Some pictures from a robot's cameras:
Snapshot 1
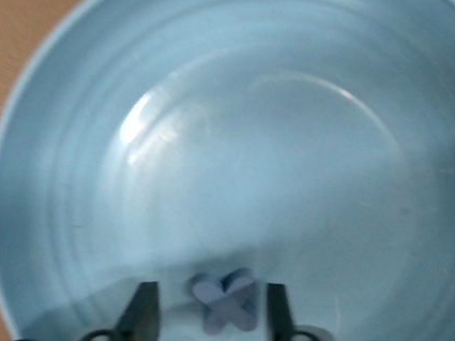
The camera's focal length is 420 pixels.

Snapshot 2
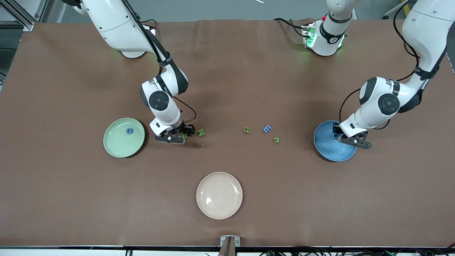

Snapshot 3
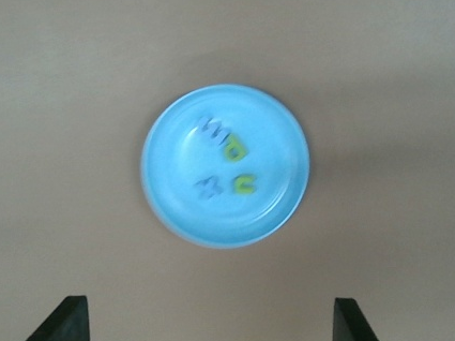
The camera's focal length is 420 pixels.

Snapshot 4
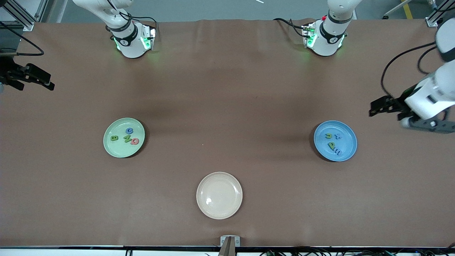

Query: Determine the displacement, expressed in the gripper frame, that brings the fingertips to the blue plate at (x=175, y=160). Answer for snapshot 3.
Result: 67 mm to the left, 36 mm up and 358 mm forward
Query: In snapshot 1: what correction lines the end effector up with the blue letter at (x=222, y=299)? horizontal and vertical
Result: 4 mm to the right and 9 mm up
